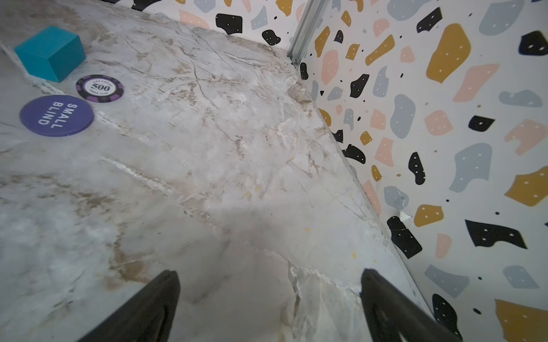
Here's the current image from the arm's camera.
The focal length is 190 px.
Please say whether the purple poker chip at (54,115) lies to the right of the robot's hand. True or false?
=> false
Please say whether the small blue block lies to the right of the robot's hand. True or false?
=> false
Am I supposed to move up or down in my camera frame to point at the small blue block?
=> up
